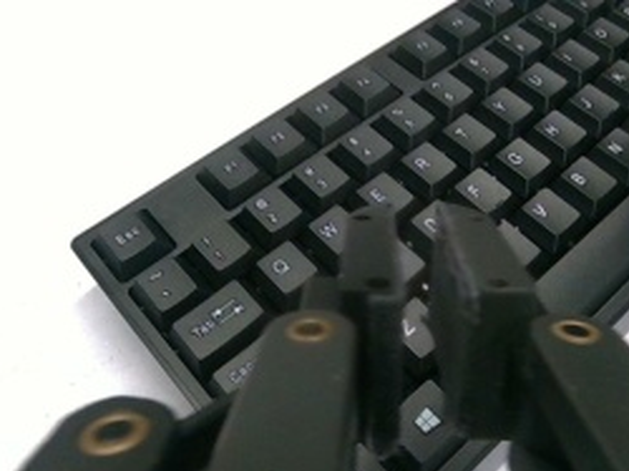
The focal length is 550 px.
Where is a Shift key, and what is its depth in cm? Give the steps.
Pixel: (217, 328)
Edges: (184, 357), (252, 297)
Size in the image = √((252 − 184)² + (357 − 297)²) = 91 px
True size ≈ 2.4 cm
Depth = focal length × true size / size in the image = 550 × 2.4 / 91 = 14.5 cm
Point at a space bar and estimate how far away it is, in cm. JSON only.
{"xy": [625, 240], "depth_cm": 16.2}
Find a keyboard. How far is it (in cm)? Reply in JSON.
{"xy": [584, 117], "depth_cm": 18.4}
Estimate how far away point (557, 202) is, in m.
0.166
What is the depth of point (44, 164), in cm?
19.9
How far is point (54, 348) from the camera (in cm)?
16.4
